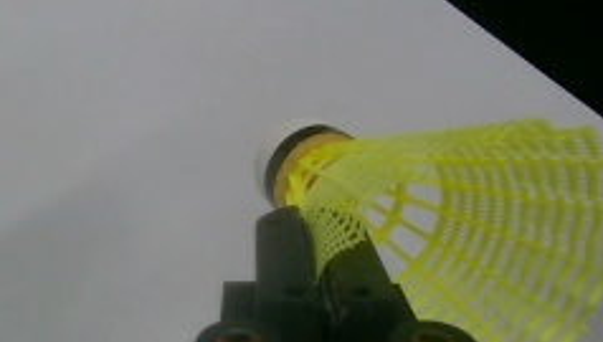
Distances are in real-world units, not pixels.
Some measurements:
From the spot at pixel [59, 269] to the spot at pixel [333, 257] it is 13.5cm.
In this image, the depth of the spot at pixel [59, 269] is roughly 19.0cm.
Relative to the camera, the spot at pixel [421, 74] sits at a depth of 36.1cm.
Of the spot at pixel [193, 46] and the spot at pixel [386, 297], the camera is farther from the spot at pixel [193, 46].
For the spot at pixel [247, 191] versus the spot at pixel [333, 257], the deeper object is the spot at pixel [247, 191].
